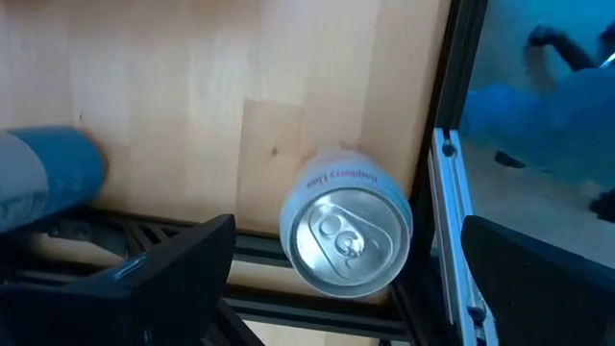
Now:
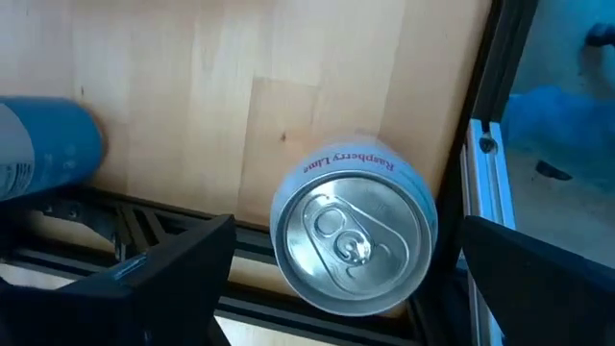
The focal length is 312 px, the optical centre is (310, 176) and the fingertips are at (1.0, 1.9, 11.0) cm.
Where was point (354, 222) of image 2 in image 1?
[349, 224]
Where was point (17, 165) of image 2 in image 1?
[33, 192]
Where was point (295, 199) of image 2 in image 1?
[302, 210]
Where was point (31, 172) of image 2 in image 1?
[45, 196]
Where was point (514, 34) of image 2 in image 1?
[466, 49]
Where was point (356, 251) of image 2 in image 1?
[353, 246]
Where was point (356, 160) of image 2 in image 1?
[349, 176]
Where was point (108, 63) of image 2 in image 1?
[106, 92]
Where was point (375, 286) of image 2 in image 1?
[367, 274]
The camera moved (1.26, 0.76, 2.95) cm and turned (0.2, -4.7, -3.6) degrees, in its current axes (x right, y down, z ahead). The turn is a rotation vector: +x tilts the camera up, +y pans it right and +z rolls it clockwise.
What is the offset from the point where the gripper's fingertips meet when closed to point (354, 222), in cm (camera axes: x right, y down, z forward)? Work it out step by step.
Match in image 1: (349, 224)
Lens distortion: small
Without the rotation = (349, 224) rotated by (-0.2, 4.7, 3.6) degrees = (372, 229)
Disparity in x = 372 - 354 = 18 px
Pixels from centre = 372 - 310 = 62 px
Depth = (focal length * move right - pixels from centre * move ahead) / disparity = (312 * 1.26 - 62 * 2.95) / 18 = (393.12 - 182.9) / 18 = 210.22 / 18 = 11.7 cm
Right of the camera = (x - centre x) * depth / focal length = (354 - 310) * 11.7 / 312 = 1.6 cm
Down from the camera = (y - centre y) * depth / focal length = (222 - 176) * 11.7 / 312 = 1.7 cm
Offset = (right, down, depth) - fingertips = (1.6, 1.7, 11.7) - (1.0, 1.9, 11.0) = (0.6, -0.2, 0.7) cm
If I closed now, would that point be between the fingertips? maybe
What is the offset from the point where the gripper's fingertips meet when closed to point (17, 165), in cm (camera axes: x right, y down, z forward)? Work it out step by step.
Match in image 1: (33, 192)
Lens distortion: small
Without the rotation = (33, 192) rotated by (-0.2, 4.7, 3.6) degrees = (75, 176)
Disparity in x = 75 - 17 = 58 px
Pixels from centre = 75 - 310 = -235 px
Depth = (focal length * move right - pixels from centre * move ahead) / disparity = (312 * 1.26 - (-235) * 2.95) / 58 = (393.12 - (-693.25)) / 58 = 1086.37 / 58 = 18.7 cm
Right of the camera ≈ -17.8 cm
Down from the camera ≈ -0.6 cm
Offset = (right, down, depth) - fingertips = (-17.8, -0.6, 18.7) - (1.0, 1.9, 11.0) = (-18.8, -2.5, 7.7) cm
If I closed now, would that point be between the fingertips? no
